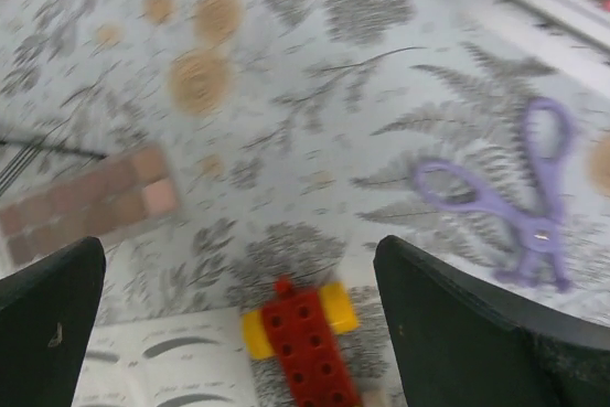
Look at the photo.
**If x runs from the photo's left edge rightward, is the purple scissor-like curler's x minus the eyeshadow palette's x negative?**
no

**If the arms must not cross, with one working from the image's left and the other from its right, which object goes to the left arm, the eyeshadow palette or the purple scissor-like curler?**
the eyeshadow palette

